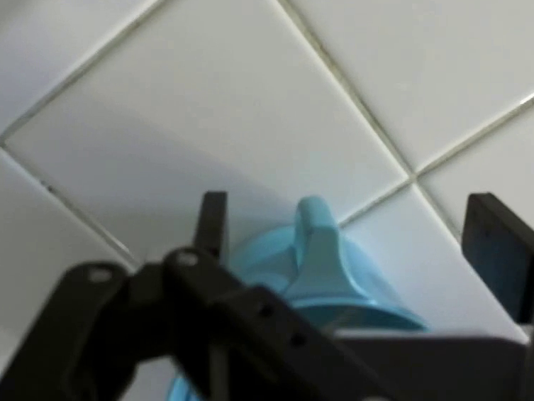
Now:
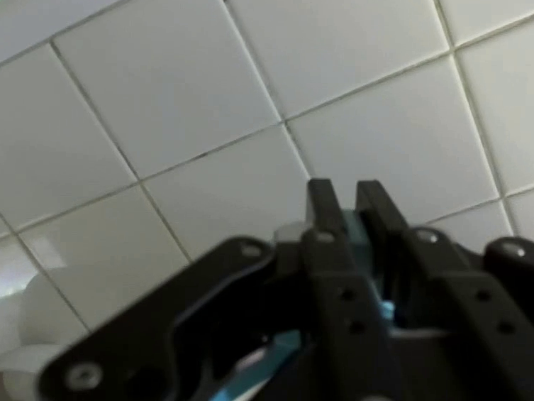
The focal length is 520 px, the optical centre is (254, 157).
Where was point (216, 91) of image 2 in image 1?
hidden
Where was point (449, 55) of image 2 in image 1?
[410, 185]
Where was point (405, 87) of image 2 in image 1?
[359, 240]
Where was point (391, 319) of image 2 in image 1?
on the gripper
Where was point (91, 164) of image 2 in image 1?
out of view
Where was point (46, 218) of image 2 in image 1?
out of view
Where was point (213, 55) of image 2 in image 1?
[62, 264]
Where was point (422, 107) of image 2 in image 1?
[390, 259]
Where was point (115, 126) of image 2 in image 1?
out of view
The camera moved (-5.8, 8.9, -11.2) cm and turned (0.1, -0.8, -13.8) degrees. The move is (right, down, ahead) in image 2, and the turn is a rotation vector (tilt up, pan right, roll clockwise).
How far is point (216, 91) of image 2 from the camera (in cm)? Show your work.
Match in image 1: hidden, so can't triangulate
Depth ≈ 33.7 cm
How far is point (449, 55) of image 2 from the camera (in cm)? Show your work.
Match in image 1: (410, 185)
Lens distortion: small
Corrected for the turn = (410, 185) rotated by (-0.1, 0.8, 13.8) degrees = (407, 223)
Disparity in y = 223 - 55 = 168 px
Pixels from centre = 223 - 157 = 66 px
Depth = (focal length × move down - pixels from centre × move ahead) / disparity = (520 × 8.9 - 66 × (-11.2)) / 168 = (4628 - (-739.2)) / 168 = 5367.2 / 168 = 31.9 cm
